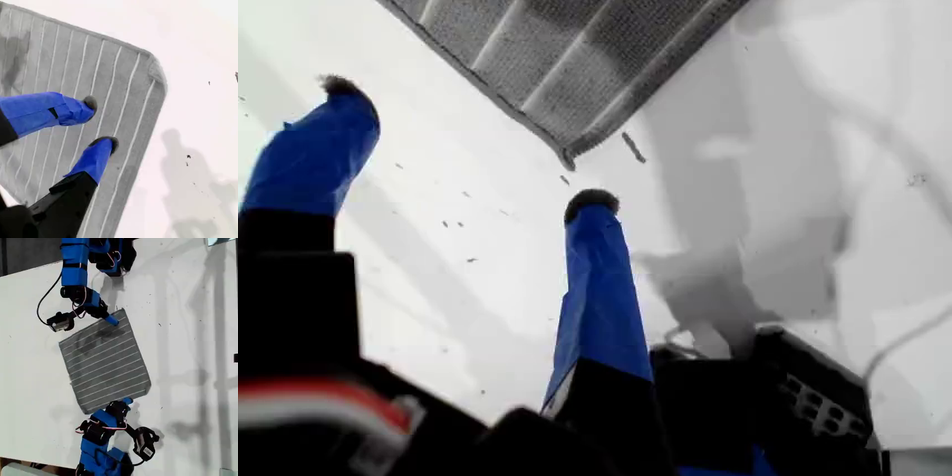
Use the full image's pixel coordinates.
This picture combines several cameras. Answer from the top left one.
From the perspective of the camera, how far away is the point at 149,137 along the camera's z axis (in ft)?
0.77

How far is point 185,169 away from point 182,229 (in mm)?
64

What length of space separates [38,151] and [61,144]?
1.88 inches

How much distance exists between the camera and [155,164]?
0.775ft

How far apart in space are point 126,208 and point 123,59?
169 mm

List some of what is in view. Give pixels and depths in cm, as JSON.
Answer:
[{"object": "striped cloth", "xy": [38, 59], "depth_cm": 31.2}]

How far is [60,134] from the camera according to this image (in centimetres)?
30.1

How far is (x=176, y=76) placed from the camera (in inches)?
8.51

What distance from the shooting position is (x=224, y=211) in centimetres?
20.8

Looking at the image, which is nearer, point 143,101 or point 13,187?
point 143,101

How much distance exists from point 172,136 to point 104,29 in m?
0.14

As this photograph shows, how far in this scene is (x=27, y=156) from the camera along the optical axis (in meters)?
0.34

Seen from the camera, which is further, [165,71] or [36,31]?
[36,31]

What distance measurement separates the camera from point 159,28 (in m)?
0.22

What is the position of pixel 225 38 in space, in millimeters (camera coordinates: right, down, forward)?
(92, -70, 192)

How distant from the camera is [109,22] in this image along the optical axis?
0.25 m

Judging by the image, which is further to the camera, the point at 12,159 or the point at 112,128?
the point at 12,159

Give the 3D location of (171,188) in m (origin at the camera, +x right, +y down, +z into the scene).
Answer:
(0.054, 0.071, 0.230)
